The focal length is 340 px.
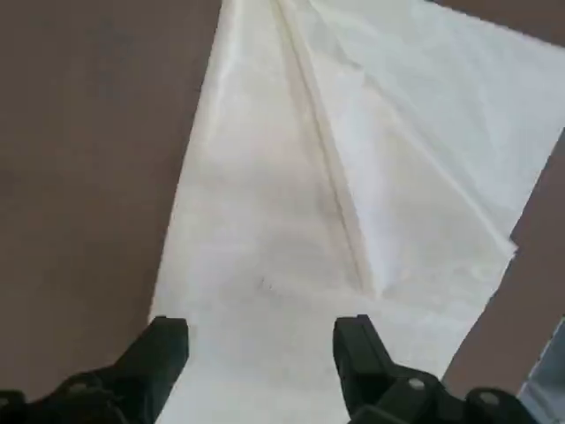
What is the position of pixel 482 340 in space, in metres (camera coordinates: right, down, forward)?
(0.293, 0.186, 0.503)

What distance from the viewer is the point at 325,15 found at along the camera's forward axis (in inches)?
15.25

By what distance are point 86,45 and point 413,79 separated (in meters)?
0.39

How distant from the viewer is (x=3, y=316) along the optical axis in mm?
480

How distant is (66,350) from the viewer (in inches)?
19.48

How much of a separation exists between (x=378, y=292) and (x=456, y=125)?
241 millimetres

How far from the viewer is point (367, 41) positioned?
1.293ft

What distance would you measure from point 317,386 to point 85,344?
349mm

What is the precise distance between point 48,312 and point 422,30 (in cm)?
61.2

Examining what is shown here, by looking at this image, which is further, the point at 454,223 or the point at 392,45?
the point at 454,223

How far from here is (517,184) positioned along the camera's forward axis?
44.1 cm

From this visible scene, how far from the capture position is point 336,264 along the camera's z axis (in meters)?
0.47

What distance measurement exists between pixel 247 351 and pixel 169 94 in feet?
1.20

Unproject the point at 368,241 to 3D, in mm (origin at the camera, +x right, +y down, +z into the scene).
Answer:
(111, 35, 456)

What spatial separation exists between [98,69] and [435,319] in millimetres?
553

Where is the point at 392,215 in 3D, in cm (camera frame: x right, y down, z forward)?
(14.0, -0.1, 44.8)

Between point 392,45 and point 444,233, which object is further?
point 444,233

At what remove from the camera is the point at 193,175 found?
16.95 inches

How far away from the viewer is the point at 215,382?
512 millimetres

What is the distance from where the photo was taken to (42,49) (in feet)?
1.30

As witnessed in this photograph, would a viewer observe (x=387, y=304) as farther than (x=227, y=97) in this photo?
Yes
